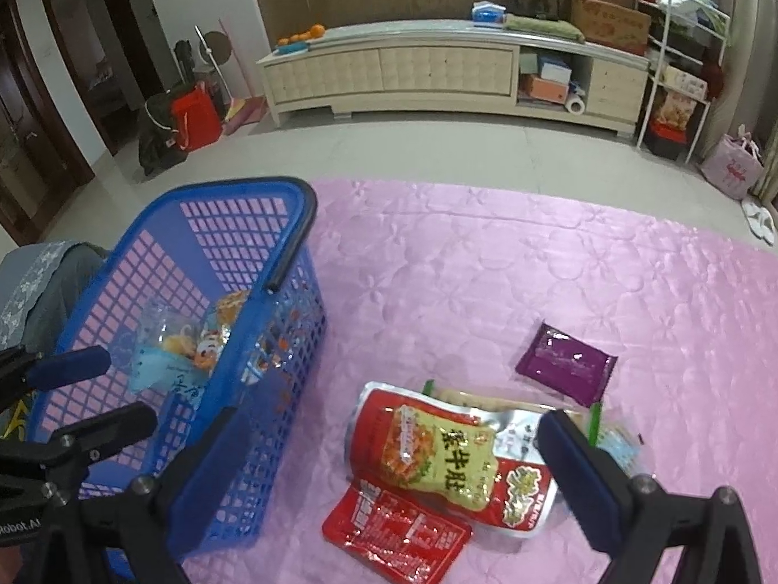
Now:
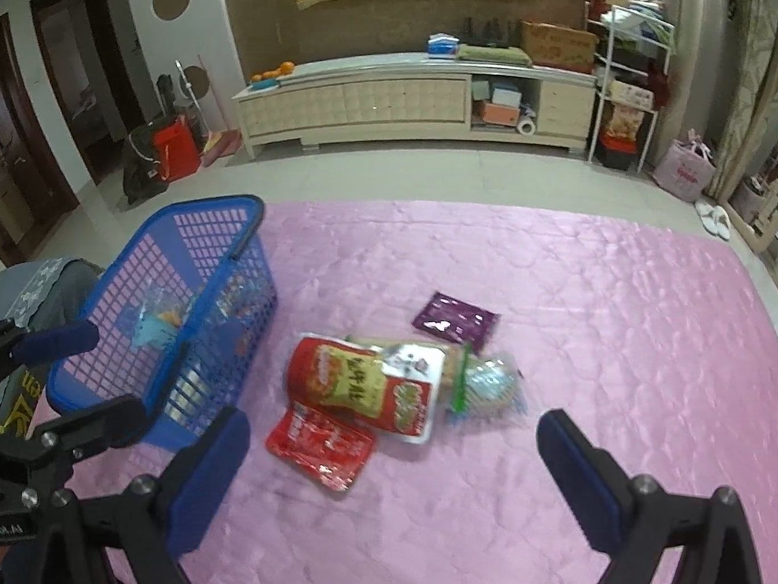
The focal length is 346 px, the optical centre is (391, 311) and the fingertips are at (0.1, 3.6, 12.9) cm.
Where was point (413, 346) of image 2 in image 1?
[526, 412]
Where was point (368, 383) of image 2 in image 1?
[472, 469]
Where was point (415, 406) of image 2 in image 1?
[531, 497]
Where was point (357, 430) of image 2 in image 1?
[447, 518]
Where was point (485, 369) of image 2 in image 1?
[610, 440]
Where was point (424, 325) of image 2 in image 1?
[528, 370]
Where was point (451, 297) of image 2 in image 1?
[559, 329]
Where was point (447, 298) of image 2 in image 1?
[556, 332]
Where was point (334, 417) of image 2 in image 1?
[417, 502]
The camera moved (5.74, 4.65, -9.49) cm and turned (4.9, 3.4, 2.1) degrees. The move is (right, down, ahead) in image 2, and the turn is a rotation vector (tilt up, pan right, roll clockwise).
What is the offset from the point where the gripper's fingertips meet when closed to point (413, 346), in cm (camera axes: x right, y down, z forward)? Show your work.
Match in image 1: (526, 412)
Lens distortion: too large to triangulate
Depth by eye ≈ 28.9 cm
Right of the camera = (x - centre x) * depth / focal length = (413 - 391) * 28.9 / 346 = 1.8 cm
Down from the camera = (y - centre y) * depth / focal length = (346 - 311) * 28.9 / 346 = 2.9 cm
From the fingertips = (right, down, depth) - fingertips = (1.8, 2.9, 28.9) - (0.1, 3.6, 12.9) = (1.7, -0.7, 16.0) cm
If I closed now, would that point be between the fingertips? no
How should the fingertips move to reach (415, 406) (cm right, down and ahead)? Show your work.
Match in image 1: (531, 497)
Lens distortion: too large to triangulate
Depth by eye ≈ 25.9 cm
Right of the camera ≈ 1.8 cm
Down from the camera ≈ 7.3 cm
From the fingertips = (right, down, depth) - fingertips = (1.8, 7.3, 25.9) - (0.1, 3.6, 12.9) = (1.7, 3.7, 13.0) cm
If I closed now, would that point be between the fingertips? no
